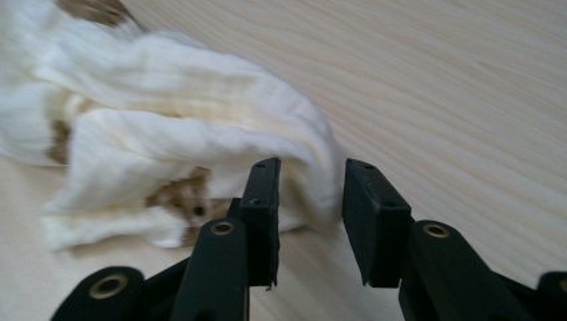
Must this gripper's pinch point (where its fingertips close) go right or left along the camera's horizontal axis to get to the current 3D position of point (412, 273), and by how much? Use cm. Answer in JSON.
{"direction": "right", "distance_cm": 2.1}

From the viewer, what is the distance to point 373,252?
0.073 metres

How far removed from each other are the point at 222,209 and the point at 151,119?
43 mm

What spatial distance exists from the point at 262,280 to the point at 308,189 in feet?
0.130

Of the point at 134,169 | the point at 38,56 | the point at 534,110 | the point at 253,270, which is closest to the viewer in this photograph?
the point at 253,270

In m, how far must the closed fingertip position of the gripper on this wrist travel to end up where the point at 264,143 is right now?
0.023

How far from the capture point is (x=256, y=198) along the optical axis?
75 mm

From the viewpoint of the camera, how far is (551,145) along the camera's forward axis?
0.540 ft

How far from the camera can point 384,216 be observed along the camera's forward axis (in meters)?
0.070

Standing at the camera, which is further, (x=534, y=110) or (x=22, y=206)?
(x=534, y=110)

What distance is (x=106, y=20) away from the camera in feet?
0.499

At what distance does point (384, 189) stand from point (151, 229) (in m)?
0.093

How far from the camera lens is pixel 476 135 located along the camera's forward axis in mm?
169

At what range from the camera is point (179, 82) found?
0.368 ft

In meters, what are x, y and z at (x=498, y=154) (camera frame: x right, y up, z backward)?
(0.121, 0.003, -0.162)

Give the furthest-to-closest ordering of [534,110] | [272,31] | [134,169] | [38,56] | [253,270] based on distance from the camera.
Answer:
[272,31] → [534,110] → [38,56] → [134,169] → [253,270]

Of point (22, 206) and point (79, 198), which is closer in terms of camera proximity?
point (79, 198)

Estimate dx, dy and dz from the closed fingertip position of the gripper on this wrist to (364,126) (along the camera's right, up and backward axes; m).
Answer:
(0.040, 0.027, -0.062)

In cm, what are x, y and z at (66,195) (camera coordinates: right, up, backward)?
(-8.4, -1.4, -11.2)

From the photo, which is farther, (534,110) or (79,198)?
(534,110)

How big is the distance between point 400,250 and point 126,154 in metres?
0.099

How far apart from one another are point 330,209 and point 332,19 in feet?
0.578

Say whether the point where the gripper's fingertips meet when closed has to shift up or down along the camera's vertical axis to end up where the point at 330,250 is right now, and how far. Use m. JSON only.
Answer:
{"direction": "down", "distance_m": 0.036}

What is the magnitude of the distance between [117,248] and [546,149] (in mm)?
231

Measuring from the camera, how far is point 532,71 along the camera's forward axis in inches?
7.65

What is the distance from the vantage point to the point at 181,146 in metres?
0.104

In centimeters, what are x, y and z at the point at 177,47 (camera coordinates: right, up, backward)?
(-4.1, 4.4, -11.3)
